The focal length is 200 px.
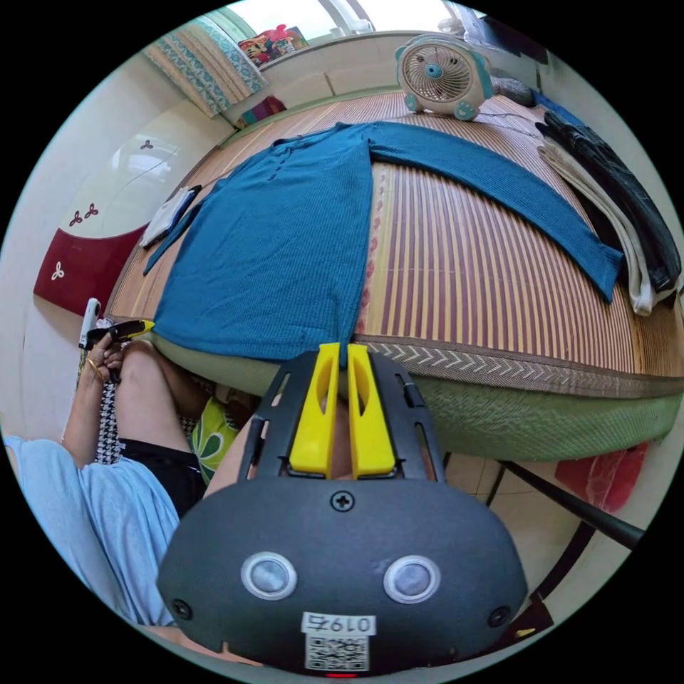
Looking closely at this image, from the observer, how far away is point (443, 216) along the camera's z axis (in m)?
0.234

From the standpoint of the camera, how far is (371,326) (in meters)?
0.236

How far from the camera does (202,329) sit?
14.01 inches

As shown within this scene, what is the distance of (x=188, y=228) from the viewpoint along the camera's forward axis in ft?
1.725

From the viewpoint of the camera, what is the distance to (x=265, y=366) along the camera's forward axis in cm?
29.4

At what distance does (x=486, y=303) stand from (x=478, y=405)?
0.116 metres

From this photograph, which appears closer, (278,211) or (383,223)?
(383,223)

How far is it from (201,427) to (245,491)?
638 mm

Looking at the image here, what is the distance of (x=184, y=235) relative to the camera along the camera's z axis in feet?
1.725

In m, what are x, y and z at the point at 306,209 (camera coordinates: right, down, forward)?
(-0.076, -0.268, 0.329)

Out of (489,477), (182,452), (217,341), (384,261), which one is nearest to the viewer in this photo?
(384,261)

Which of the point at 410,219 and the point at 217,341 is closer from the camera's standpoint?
the point at 410,219

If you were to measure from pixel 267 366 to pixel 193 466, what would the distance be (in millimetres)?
467

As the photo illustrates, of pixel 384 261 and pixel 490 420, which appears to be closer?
pixel 490 420

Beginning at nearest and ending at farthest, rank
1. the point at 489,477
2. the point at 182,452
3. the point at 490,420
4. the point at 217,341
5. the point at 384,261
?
the point at 490,420 → the point at 384,261 → the point at 217,341 → the point at 182,452 → the point at 489,477

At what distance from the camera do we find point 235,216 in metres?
0.416

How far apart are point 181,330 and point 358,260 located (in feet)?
1.461

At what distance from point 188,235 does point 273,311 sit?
0.528 metres

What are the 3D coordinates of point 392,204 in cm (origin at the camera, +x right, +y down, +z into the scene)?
(7.5, -23.2, 26.9)

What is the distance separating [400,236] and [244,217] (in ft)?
1.299

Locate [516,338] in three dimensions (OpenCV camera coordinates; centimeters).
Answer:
(19.0, -1.2, 17.4)

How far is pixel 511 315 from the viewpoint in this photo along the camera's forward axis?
0.592 feet

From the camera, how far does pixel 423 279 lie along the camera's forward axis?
0.224 m
